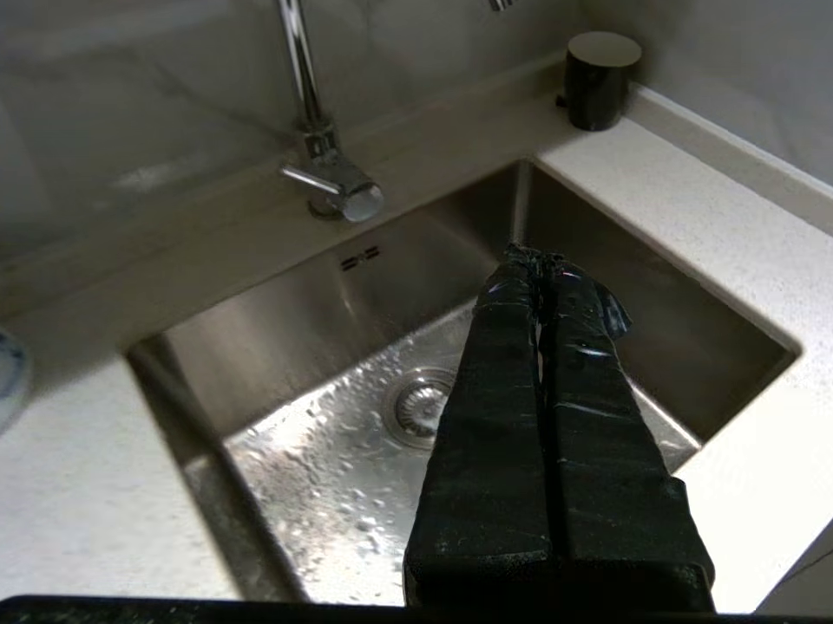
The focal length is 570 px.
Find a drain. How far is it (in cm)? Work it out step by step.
Location: (418, 395)
Opposite edges: (403, 443), (426, 368)
Span in the image = sqrt((426 - 403)^2 + (443 - 368)^2) = 78 px
Physical span: about 10.5 cm
Distance = focal length * physical span / span in the image = 570 * 10.5 / 78 = 76.7 cm
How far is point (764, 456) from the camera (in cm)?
45.1
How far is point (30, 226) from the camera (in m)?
0.50
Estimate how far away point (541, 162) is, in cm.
68.8
